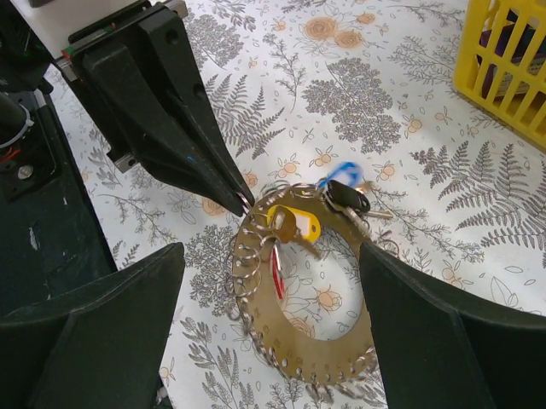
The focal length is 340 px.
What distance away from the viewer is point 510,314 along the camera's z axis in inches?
2.85

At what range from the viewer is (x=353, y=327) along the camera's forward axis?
0.875 feet

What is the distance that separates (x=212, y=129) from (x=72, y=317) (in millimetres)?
157

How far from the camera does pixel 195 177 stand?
221mm

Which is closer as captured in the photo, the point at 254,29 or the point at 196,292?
the point at 196,292

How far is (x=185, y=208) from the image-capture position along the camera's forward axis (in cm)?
33.9

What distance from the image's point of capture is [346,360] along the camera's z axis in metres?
0.255

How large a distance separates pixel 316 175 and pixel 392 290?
0.746 ft

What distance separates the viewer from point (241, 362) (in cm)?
27.1

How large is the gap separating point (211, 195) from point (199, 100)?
6.0 centimetres

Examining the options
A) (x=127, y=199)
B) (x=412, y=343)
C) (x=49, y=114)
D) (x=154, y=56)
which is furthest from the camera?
(x=49, y=114)

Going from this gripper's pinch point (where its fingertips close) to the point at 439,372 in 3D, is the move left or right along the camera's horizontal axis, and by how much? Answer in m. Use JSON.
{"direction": "right", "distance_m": 0.040}

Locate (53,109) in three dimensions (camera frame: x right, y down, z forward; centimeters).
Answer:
(-29.1, -13.1, 43.9)

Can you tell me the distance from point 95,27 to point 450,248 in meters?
0.291

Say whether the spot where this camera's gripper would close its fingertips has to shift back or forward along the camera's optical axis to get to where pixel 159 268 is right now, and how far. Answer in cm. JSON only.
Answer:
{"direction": "back", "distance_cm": 3.1}

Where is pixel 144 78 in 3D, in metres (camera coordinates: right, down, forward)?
(-0.076, -0.076, 0.196)

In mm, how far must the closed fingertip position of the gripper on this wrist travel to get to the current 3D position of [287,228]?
138

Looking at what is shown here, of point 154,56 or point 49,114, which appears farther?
point 49,114

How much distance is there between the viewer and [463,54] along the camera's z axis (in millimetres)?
293

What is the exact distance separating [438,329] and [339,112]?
306 millimetres

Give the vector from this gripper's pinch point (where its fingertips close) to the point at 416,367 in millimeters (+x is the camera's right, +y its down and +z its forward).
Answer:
(40, 24, -60)

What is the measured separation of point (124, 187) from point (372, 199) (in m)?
0.259

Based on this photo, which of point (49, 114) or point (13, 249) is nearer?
point (13, 249)

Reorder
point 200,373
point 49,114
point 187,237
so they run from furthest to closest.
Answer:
point 49,114, point 187,237, point 200,373

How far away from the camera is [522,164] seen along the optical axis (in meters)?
0.295

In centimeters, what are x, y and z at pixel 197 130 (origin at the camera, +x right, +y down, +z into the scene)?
(-4.6, -4.7, 20.5)

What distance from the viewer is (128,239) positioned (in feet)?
1.103
